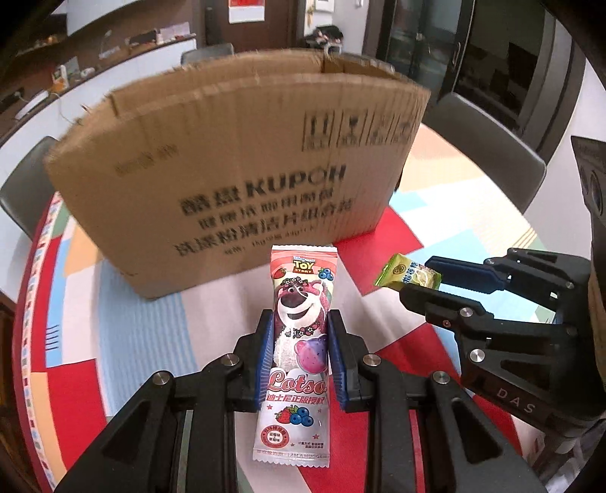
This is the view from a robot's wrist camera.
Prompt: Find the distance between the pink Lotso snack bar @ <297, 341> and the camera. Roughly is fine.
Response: 11 centimetres

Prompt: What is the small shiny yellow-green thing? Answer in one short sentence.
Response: It is a small wrapped snack or candy packet.

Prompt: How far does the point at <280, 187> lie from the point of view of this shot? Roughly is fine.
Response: 15 centimetres

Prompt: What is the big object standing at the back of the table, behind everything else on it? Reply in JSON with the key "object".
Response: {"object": "cardboard box"}

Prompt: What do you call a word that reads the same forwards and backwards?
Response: A palindrome

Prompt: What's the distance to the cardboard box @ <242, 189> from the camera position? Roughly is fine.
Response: 14 centimetres

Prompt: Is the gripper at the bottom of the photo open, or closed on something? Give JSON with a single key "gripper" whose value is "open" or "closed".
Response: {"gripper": "closed"}

